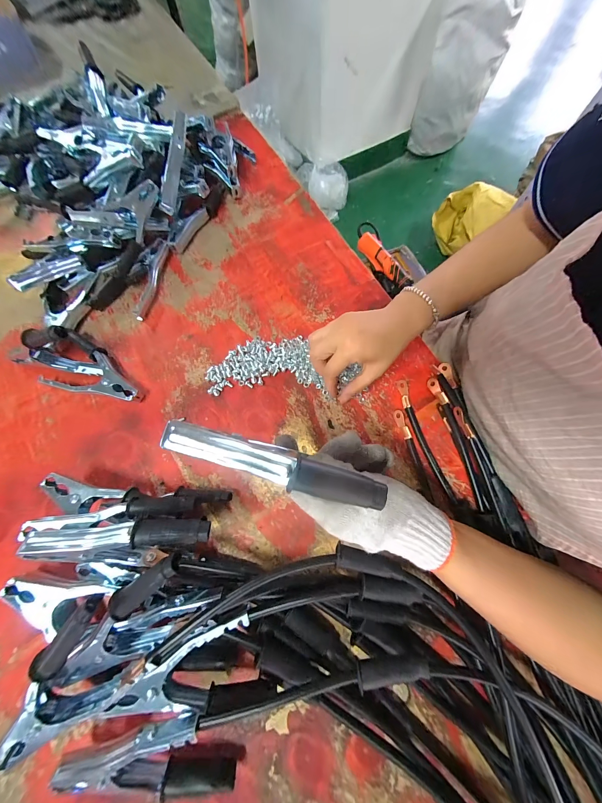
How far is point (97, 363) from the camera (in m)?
0.340
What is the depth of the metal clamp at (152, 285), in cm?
40.3
